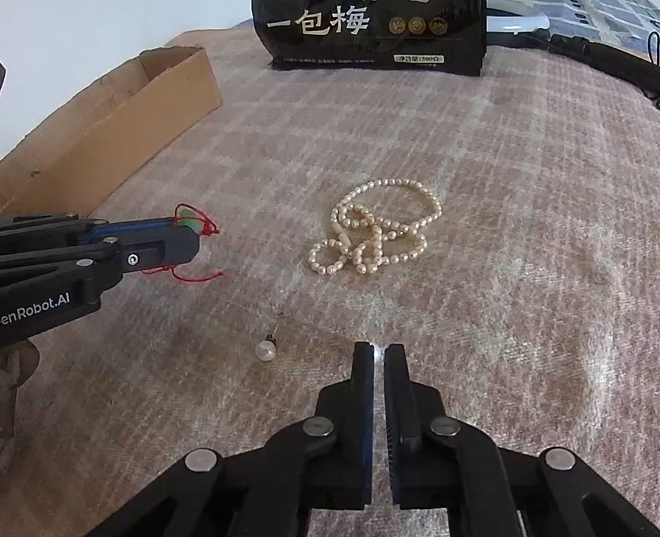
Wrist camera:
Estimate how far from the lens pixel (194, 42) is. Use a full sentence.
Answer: From where the picture was taken, pixel (194, 42) is about 0.550 metres away.
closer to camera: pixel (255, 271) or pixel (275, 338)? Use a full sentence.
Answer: Of pixel (275, 338) and pixel (255, 271), the one nearer the lens is pixel (275, 338).
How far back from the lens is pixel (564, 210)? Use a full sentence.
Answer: The range from the camera to pixel (564, 210) is 0.172 metres.
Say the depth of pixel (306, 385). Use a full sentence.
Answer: Pixel (306, 385) has a depth from the camera of 0.147 metres.
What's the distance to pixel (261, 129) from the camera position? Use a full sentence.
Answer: The distance between the lens and pixel (261, 129) is 0.285 metres.
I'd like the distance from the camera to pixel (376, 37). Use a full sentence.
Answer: The distance from the camera to pixel (376, 37) is 0.302 metres.
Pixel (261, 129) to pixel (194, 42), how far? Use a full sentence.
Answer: Pixel (261, 129) and pixel (194, 42) are 0.437 metres apart.
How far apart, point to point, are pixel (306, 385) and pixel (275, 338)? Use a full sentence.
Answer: The 3D distance between pixel (306, 385) and pixel (275, 338) comes to 0.027 metres.
